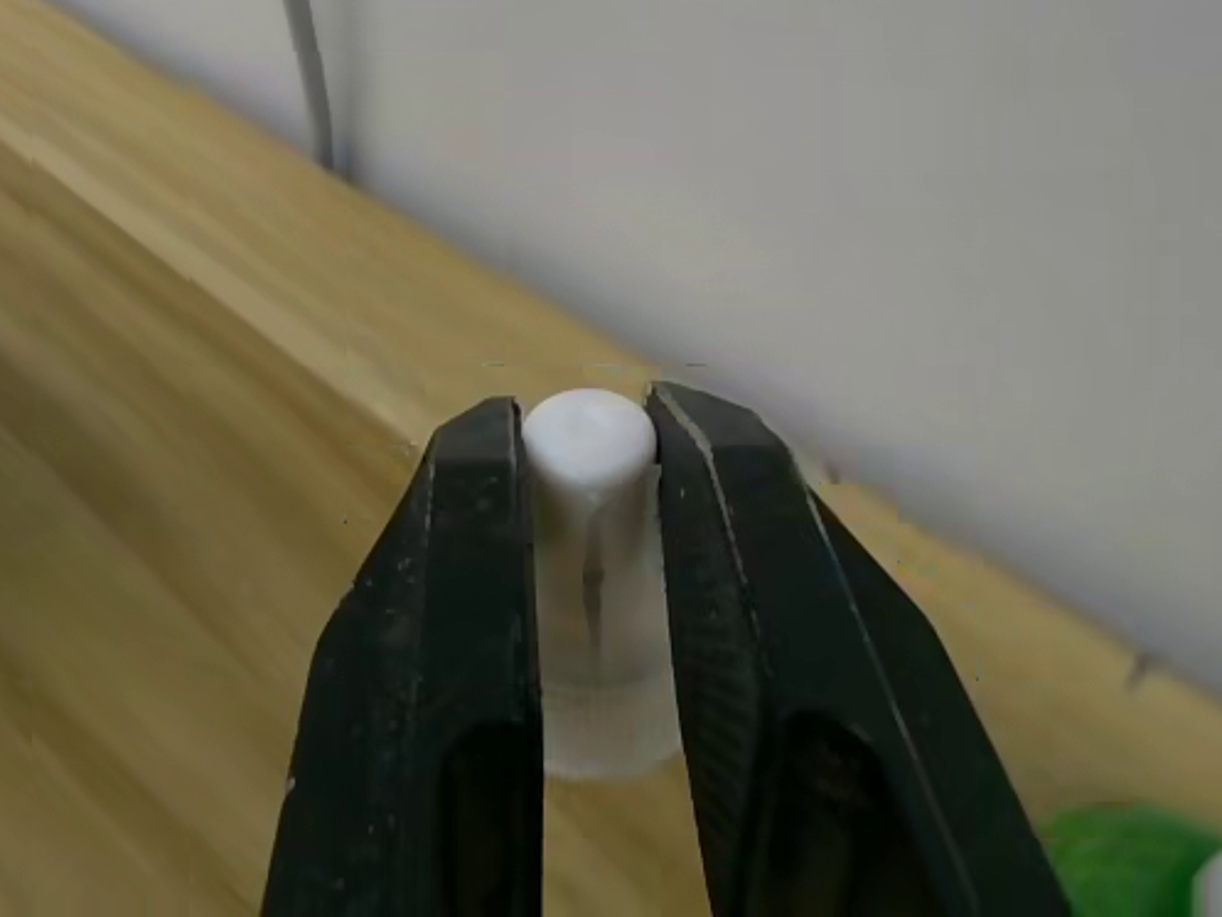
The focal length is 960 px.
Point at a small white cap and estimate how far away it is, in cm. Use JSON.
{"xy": [593, 475], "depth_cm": 8.9}
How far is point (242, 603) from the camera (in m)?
0.21
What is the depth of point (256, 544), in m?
0.22
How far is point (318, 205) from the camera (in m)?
0.29
